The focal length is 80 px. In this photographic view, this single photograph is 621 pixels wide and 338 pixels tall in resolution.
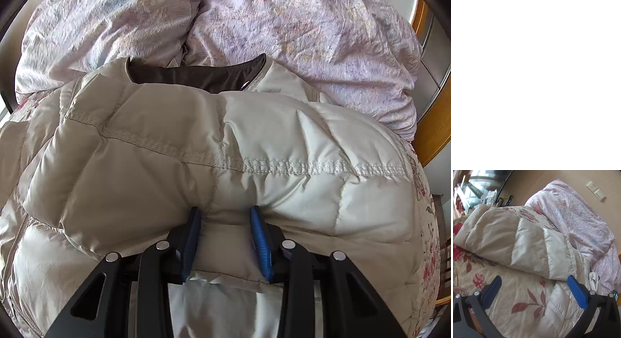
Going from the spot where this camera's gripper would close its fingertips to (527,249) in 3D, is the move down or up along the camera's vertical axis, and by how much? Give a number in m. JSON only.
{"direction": "up", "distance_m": 0.044}

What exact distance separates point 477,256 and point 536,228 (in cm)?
18.1

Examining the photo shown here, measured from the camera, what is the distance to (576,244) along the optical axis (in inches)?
17.67

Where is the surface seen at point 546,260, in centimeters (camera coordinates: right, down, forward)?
(2.2, 1.5, 19.1)

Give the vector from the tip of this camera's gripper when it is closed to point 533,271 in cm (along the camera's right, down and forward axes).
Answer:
(-0.2, 0.1, 3.0)

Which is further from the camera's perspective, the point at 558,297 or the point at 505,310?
the point at 558,297

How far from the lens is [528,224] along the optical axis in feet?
0.712

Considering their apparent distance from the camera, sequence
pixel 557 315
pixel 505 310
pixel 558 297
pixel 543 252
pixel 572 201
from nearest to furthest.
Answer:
pixel 505 310 → pixel 557 315 → pixel 558 297 → pixel 543 252 → pixel 572 201

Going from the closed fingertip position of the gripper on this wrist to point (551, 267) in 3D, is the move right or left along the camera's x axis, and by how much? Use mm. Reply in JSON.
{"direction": "right", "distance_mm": 40}

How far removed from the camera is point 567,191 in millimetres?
396

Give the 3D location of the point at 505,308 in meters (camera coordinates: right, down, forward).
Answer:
(-0.053, 0.094, 0.104)

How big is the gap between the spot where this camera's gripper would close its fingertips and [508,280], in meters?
0.053

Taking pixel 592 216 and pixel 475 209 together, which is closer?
pixel 475 209

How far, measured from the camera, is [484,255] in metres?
0.116

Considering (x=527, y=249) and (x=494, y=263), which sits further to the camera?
(x=527, y=249)

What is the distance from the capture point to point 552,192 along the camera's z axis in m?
0.421

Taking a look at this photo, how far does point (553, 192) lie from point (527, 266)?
1.763ft

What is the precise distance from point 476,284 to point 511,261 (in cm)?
7.8

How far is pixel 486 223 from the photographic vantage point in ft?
0.422

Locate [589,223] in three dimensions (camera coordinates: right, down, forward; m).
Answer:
(0.347, -0.202, 0.414)

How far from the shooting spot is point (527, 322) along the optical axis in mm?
109

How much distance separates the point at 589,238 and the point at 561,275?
0.404 metres

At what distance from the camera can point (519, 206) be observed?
34.0cm

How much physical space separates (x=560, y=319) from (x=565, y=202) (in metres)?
0.579

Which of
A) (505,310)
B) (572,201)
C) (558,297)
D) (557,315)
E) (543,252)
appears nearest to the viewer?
(505,310)

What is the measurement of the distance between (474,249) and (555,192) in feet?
1.868

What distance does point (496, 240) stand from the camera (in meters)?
0.133
